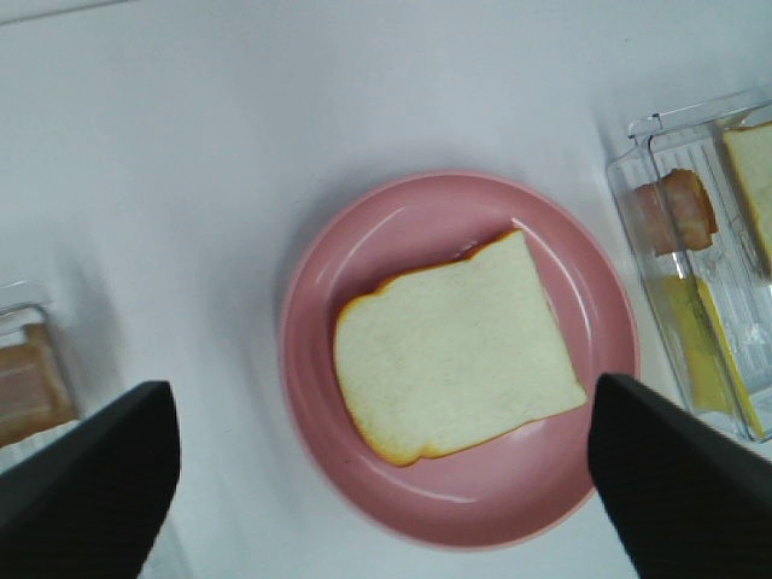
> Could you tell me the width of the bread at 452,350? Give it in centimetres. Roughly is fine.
13cm.
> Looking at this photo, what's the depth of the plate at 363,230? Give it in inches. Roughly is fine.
13in.
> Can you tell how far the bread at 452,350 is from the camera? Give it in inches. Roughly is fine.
13in.
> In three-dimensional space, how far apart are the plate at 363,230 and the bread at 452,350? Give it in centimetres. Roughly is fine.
8cm.
